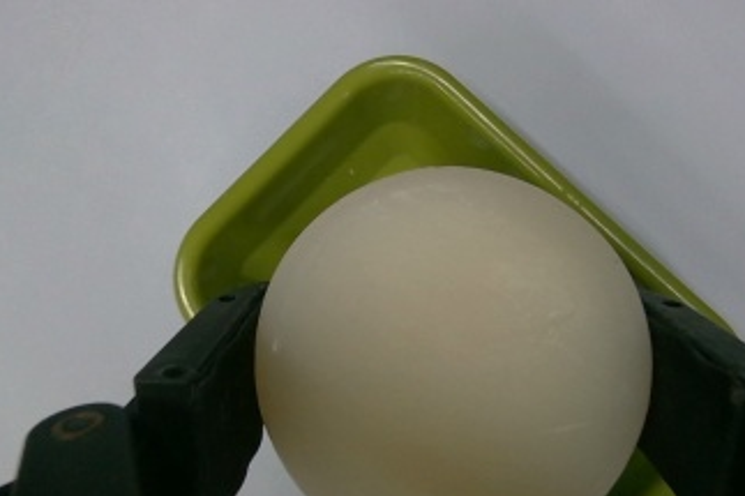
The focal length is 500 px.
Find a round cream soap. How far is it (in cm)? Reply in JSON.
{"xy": [455, 340], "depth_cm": 7.3}
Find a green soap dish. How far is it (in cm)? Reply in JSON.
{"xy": [397, 121], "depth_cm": 14.8}
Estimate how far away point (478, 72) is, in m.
0.160
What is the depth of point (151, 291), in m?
0.165
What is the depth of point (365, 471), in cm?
7.6
